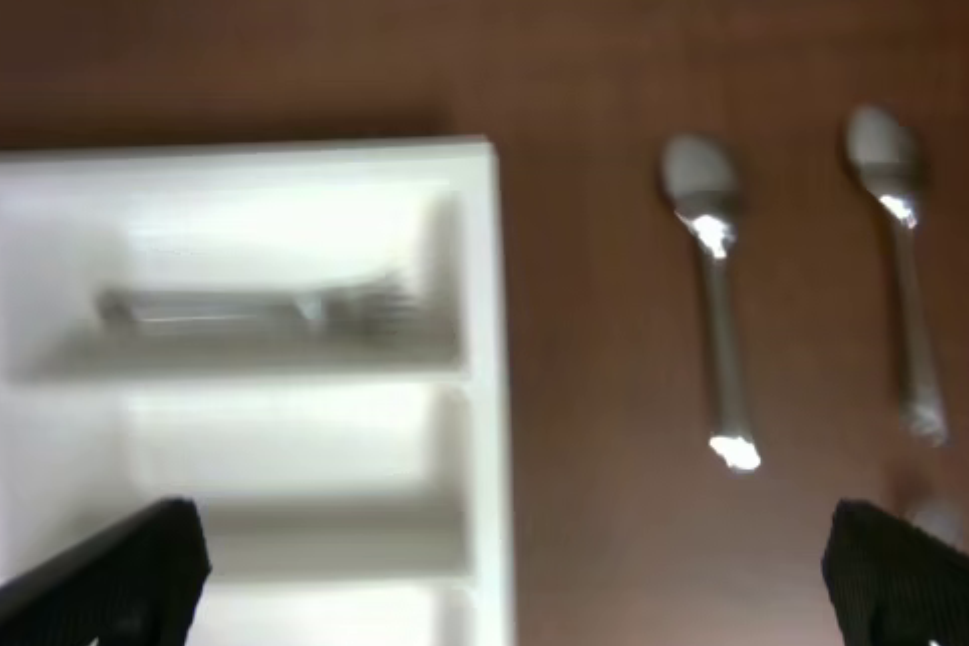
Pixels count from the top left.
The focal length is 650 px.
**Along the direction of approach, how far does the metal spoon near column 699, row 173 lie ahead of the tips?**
The metal spoon near column 699, row 173 is 0.304 m ahead.

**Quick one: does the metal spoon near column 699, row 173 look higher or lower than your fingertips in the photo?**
In the photo, the metal spoon near column 699, row 173 appears higher than the fingertips.

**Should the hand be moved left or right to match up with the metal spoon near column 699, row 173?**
My answer: right.

